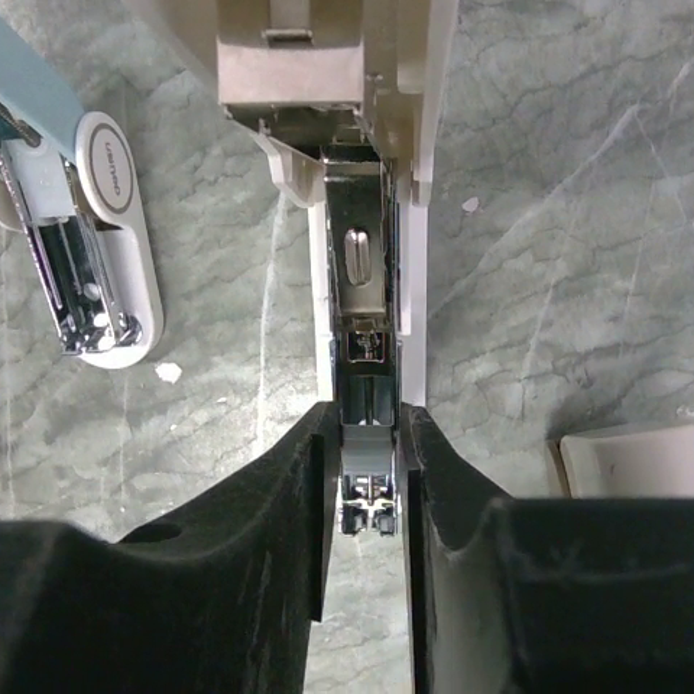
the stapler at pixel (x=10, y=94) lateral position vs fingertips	6.6 cm left.
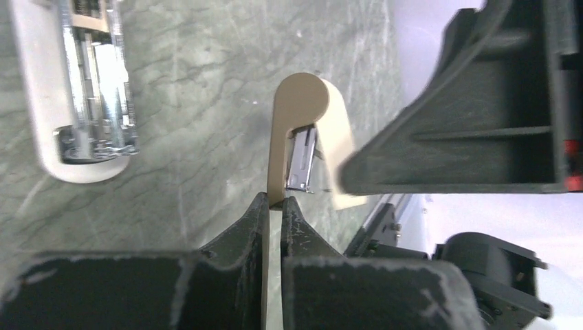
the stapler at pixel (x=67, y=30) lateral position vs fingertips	6.4 cm left.
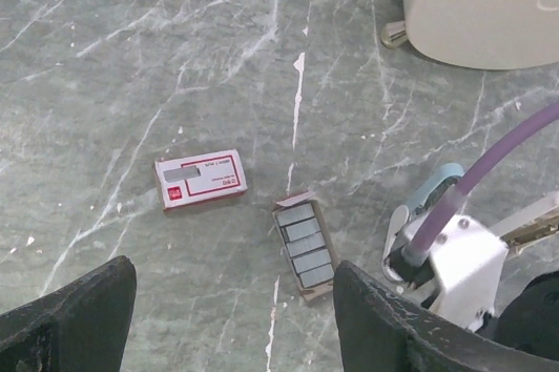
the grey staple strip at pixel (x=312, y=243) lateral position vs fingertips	5.7 cm right.
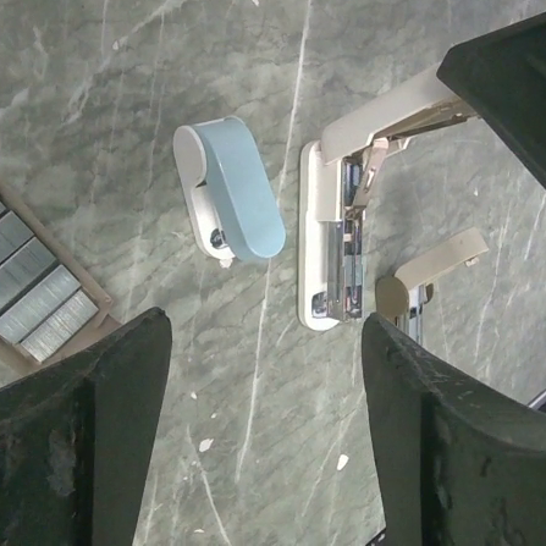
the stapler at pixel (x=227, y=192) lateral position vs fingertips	1.9 cm left.
